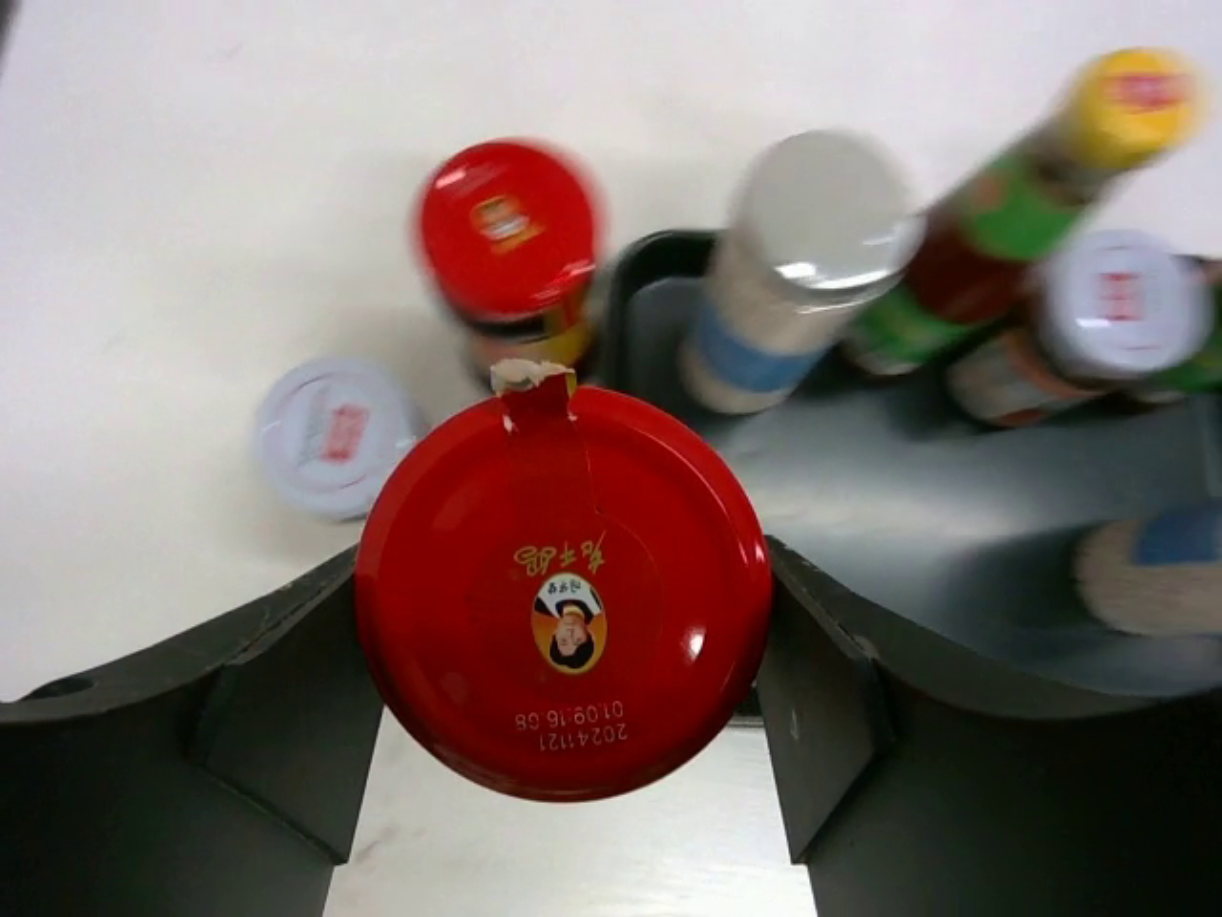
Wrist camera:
Prompt: Tell me if the red-lidded jar at (566, 574) would slide into a 4.9 inches opening without touching the sides. (Y/N)
Response: Y.

Prompt: the silver-lidded jar at (821, 237) broader than 4 inches
(Y/N)
Response: N.

Prompt: Is the red-lidded jar at (566, 574) farther from the camera than the white-lidded jar at (1117, 314), or is it the other way around?
Response: white-lidded jar

Prompt: Which one is farther, camera-wise: the tray at (948, 520) or the silver-lidded jar at (821, 237)?
Response: tray

